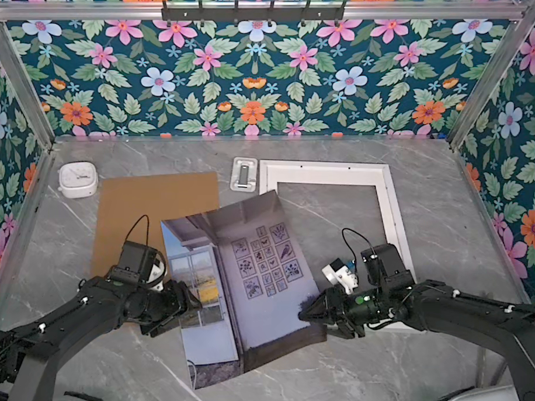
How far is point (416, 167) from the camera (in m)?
1.16
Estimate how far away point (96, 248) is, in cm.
100.3
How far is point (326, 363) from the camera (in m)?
0.84
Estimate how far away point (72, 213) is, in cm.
106.5
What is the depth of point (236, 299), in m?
0.92
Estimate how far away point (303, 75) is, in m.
1.11
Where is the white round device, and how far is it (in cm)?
(77, 180), 108.7 cm
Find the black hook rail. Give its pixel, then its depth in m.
(200, 13), 0.929 m
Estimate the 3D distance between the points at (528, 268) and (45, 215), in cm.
115.9
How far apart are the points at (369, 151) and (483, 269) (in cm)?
41.0
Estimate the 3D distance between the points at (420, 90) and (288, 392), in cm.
81.7
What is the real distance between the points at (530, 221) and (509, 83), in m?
0.33
